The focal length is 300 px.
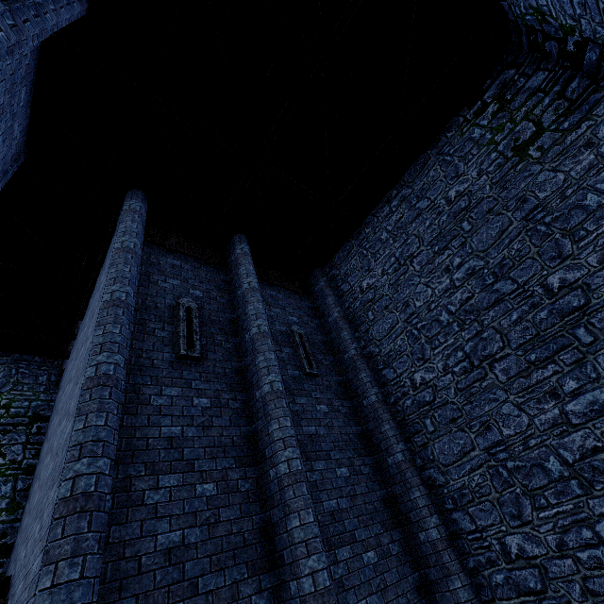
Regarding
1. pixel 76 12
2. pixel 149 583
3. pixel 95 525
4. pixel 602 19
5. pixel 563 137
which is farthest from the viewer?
pixel 563 137

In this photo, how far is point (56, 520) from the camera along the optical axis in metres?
3.17

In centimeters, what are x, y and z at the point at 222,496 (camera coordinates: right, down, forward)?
(-130, 318, 493)

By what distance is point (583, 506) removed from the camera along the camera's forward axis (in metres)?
4.89

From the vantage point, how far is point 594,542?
472 cm

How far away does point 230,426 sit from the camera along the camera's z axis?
5852 millimetres

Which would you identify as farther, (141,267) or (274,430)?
(141,267)

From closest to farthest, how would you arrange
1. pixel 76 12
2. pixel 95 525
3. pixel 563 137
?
pixel 95 525 → pixel 76 12 → pixel 563 137

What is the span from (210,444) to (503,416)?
5691 millimetres

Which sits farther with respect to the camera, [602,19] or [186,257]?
[186,257]

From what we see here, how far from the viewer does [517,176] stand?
6.95 meters

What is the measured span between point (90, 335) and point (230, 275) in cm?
411

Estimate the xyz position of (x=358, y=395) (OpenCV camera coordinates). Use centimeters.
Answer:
(158, 264, 850)

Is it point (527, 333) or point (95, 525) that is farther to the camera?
point (527, 333)

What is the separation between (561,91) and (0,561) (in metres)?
17.5

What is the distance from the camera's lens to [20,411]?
32.2 ft

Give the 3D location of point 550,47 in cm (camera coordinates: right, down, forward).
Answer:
(551, -564, 670)

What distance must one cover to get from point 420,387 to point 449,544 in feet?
10.2

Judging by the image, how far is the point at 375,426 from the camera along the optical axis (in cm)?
784

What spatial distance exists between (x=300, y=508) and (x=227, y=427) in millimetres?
1946

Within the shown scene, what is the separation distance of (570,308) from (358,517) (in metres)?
5.81

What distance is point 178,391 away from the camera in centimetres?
569

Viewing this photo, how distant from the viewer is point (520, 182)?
6.87 m
